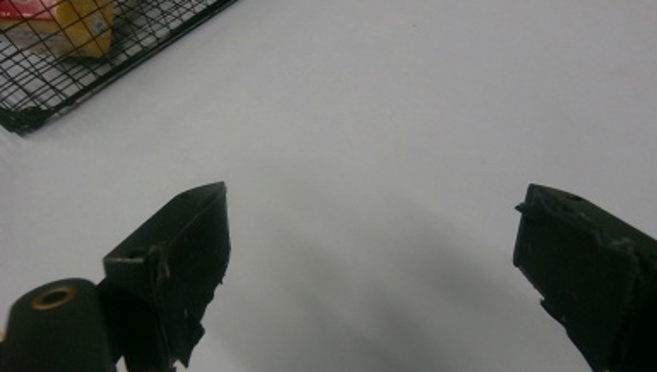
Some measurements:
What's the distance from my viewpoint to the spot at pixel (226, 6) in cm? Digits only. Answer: 31.3
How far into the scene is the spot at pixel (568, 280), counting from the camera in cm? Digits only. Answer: 7.4
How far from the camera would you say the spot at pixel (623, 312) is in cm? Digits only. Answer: 6.2
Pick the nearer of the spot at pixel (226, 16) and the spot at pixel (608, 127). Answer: spot at pixel (608, 127)
